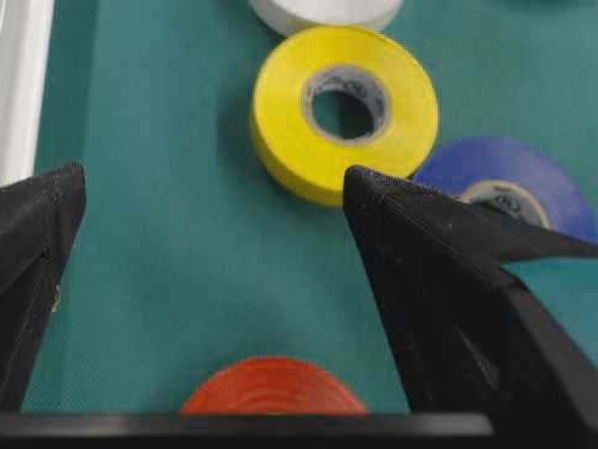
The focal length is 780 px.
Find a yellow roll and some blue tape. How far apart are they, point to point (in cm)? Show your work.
Yellow roll: pixel (356, 61), depth ≈ 31.4 cm
Blue tape: pixel (471, 161), depth ≈ 30.1 cm
Difference in the image plane ≈ 5.8 cm
Depth difference = 31.4 − 30.1 = 1.3 cm
Distance = √(difference in the image plane² + depth difference²) = √(5.8² + 1.3²) = 5.9 cm
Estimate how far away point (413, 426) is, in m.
0.084
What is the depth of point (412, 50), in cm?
34.1
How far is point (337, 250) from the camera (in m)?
0.303
